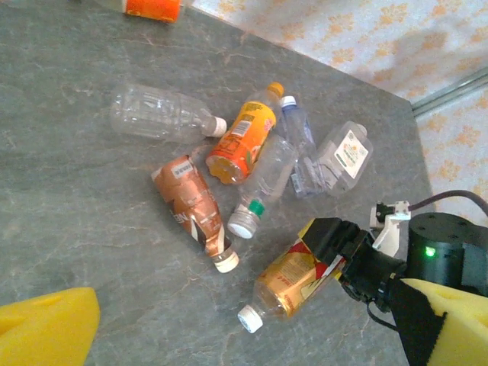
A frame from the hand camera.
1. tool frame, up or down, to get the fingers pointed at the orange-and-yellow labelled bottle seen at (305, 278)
down
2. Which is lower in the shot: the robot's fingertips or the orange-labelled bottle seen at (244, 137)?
the robot's fingertips
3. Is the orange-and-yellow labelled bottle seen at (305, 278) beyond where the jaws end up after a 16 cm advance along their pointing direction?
yes
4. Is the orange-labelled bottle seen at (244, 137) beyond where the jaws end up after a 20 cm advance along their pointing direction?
yes
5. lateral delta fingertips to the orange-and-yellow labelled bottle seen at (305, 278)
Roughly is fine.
8 cm to the right
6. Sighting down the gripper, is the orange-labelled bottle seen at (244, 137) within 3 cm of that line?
no
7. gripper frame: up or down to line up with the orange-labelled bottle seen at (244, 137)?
down
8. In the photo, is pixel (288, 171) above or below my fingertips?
above
